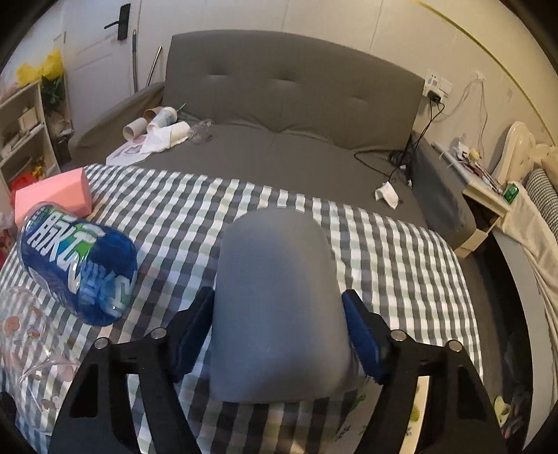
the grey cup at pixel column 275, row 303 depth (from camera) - 3.3 inches
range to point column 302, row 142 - 31.6 inches
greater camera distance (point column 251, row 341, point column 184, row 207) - point column 184, row 207
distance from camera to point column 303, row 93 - 29.1 inches
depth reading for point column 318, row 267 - 4.0 inches
